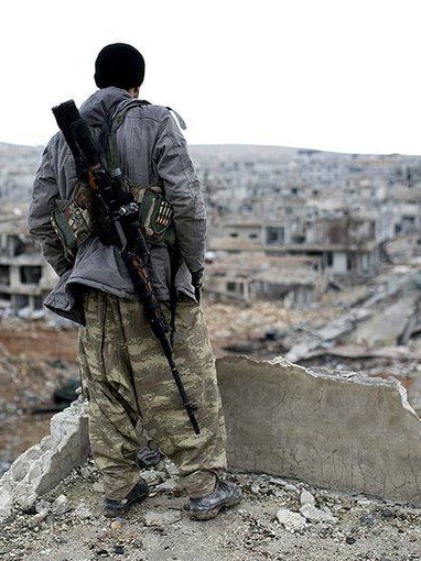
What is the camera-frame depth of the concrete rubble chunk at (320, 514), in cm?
381.4
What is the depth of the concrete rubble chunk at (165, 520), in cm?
376.4
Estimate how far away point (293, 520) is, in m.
3.744
